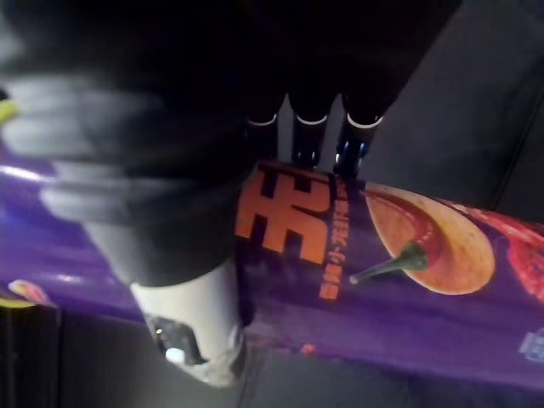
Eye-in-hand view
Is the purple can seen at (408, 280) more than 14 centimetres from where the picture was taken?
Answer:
No
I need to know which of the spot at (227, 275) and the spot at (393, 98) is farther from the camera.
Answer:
The spot at (393, 98)
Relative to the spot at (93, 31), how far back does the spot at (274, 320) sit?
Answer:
About 4.6 centimetres
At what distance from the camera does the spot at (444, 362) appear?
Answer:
About 8.1 centimetres
